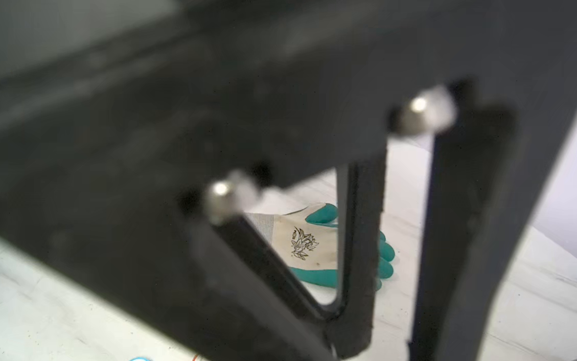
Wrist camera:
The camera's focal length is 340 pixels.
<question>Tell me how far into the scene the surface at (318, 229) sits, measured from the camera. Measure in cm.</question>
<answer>45.1</answer>
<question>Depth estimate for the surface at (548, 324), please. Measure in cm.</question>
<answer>41.4</answer>
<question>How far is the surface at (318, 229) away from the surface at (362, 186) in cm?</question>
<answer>36.9</answer>
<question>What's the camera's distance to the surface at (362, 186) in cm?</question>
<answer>8.7</answer>
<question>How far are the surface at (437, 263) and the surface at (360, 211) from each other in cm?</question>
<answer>3.8</answer>
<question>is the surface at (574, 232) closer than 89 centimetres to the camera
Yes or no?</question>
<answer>Yes</answer>
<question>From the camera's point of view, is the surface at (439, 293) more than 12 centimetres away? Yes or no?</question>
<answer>No</answer>
